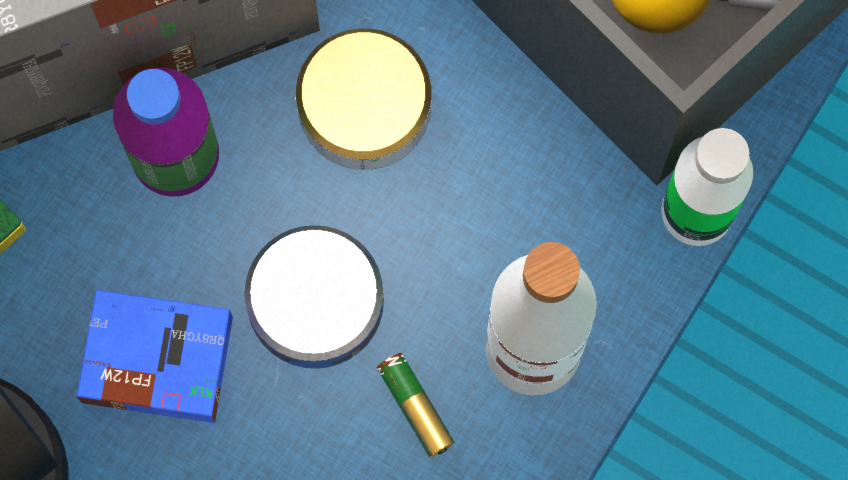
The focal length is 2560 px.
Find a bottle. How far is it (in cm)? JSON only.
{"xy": [540, 320], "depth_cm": 142.0}
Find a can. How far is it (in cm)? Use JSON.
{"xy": [364, 98], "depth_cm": 159.2}
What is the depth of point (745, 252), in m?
2.39
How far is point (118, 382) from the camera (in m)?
1.56
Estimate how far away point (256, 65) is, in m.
1.63
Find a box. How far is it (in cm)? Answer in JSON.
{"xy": [155, 356], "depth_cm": 156.3}
